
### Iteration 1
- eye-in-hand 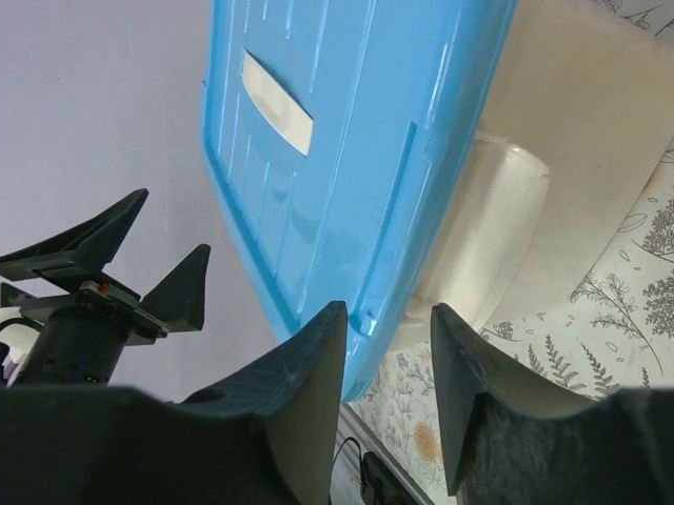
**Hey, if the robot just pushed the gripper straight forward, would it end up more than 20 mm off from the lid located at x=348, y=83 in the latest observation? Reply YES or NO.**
YES.


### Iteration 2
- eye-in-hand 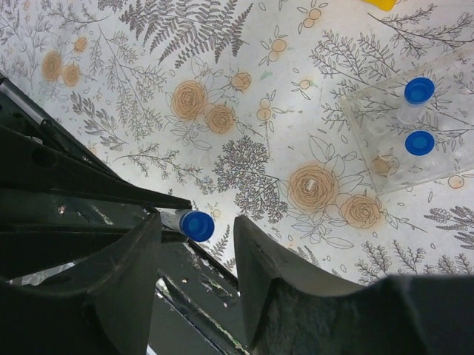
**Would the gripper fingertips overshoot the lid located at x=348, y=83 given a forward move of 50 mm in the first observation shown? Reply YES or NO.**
NO.

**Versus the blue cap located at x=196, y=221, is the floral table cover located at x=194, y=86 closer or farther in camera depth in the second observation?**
Farther.

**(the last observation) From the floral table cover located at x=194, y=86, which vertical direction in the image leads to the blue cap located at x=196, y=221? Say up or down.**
Down.

